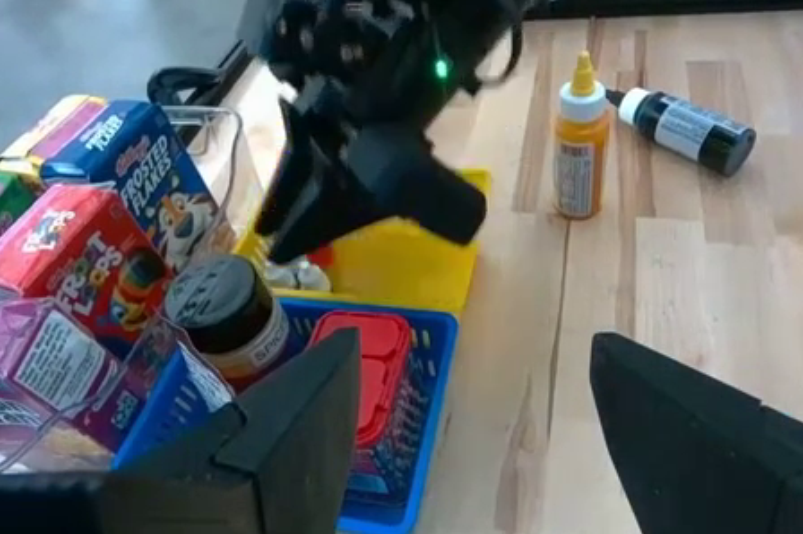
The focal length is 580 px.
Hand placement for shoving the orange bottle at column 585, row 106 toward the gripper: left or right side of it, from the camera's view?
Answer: right
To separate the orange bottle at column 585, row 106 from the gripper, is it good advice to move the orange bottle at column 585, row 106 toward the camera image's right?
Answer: yes
